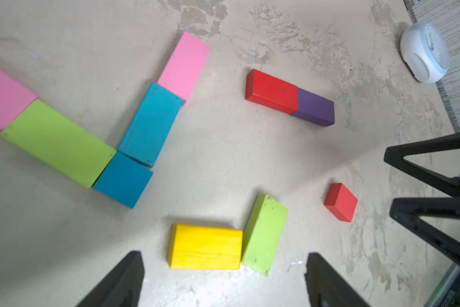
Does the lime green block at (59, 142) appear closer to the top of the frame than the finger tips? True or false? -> true
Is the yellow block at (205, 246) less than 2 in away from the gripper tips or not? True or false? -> false
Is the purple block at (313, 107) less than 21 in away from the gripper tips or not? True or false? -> true
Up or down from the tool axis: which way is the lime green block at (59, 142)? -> up
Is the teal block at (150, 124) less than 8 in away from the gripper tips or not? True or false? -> true
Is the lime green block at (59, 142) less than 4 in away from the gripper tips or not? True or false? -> false
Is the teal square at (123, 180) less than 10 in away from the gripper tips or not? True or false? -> true
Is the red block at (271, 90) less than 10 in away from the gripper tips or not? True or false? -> true
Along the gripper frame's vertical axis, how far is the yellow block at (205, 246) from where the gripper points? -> 2.4 in down
